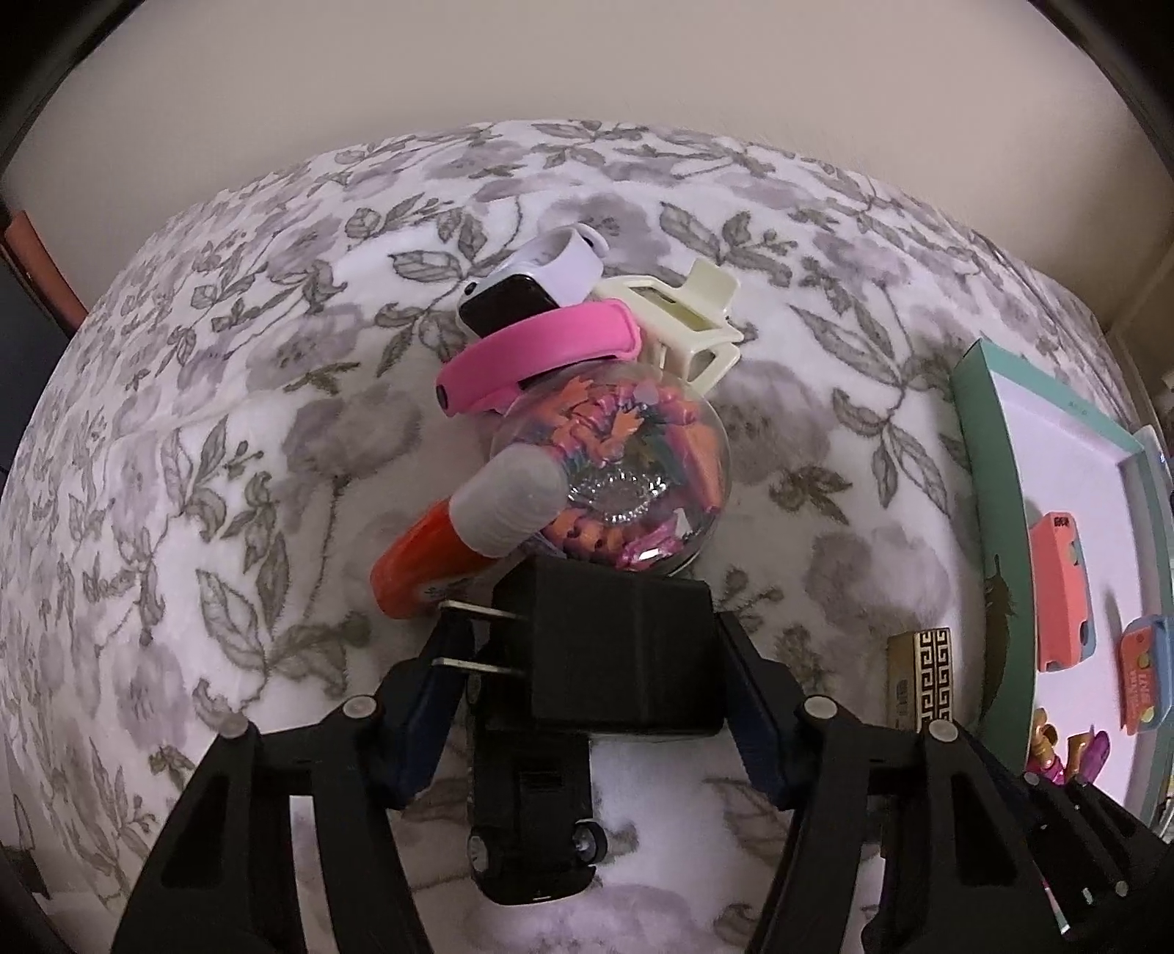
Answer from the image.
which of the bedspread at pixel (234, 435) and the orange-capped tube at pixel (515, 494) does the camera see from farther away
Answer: It would be the bedspread.
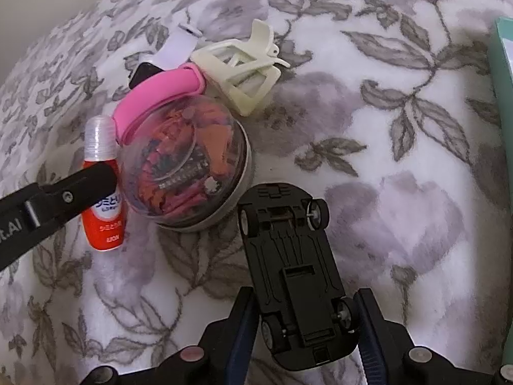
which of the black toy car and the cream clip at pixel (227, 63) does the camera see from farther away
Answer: It would be the cream clip.
